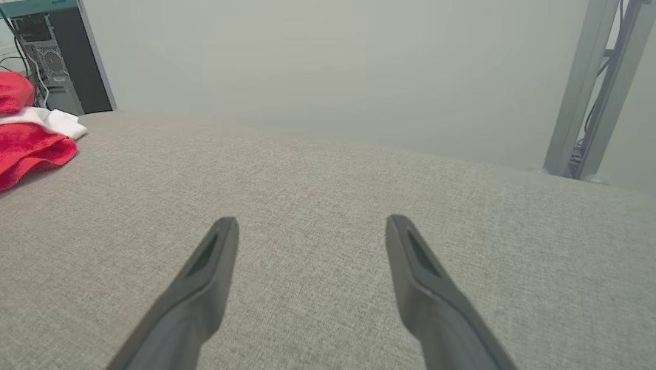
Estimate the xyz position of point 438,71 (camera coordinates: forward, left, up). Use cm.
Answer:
(54.5, -16.0, 16.6)

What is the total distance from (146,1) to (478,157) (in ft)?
2.204

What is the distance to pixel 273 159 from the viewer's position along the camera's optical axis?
0.311m

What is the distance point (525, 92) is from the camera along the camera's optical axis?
1.672ft

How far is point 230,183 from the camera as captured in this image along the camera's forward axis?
26.7 cm

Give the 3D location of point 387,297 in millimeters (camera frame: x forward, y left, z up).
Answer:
(162, -26, -50)

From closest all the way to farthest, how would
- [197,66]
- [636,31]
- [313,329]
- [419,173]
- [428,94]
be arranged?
1. [313,329]
2. [419,173]
3. [636,31]
4. [428,94]
5. [197,66]

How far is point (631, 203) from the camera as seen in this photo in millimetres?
240

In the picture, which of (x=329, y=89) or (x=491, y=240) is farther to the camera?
(x=329, y=89)

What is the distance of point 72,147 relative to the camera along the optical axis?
340 mm

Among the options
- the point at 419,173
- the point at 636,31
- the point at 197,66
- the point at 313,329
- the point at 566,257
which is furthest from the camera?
the point at 197,66

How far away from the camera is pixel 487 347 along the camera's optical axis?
0.066 m

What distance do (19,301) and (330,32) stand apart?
1.766 feet

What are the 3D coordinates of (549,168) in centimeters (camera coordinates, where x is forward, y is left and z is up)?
(54.3, -32.1, 2.4)

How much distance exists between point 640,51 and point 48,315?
620 mm

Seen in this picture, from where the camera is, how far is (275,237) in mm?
206

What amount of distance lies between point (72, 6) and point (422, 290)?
1.658 m

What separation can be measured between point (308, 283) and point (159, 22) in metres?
0.719

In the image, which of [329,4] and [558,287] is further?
[329,4]

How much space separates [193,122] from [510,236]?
0.369m

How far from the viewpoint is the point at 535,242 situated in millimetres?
199

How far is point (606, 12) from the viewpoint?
441mm

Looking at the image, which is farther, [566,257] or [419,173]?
[419,173]
